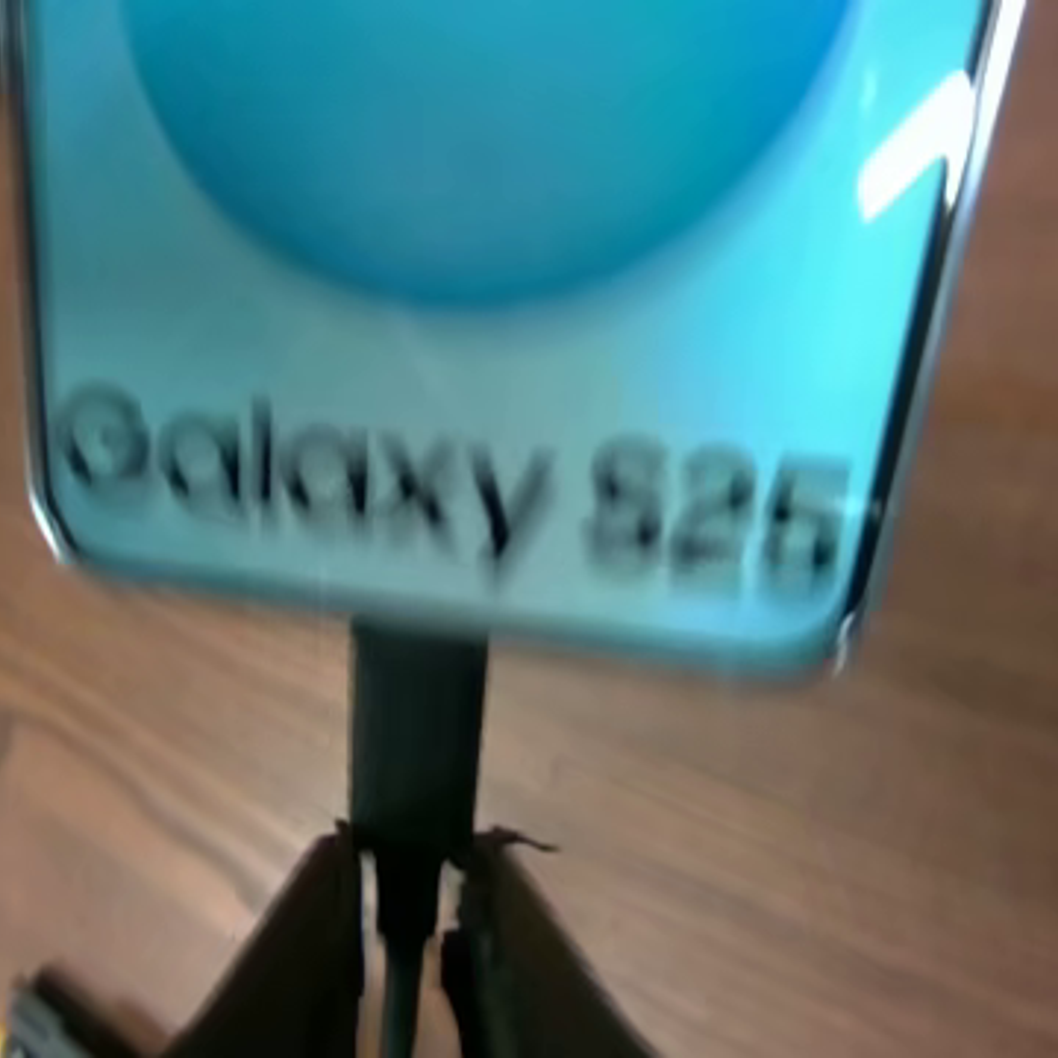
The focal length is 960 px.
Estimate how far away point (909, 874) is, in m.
0.264
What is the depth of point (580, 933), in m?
0.323
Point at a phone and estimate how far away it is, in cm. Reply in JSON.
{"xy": [492, 263], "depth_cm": 6.9}
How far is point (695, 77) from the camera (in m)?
0.062
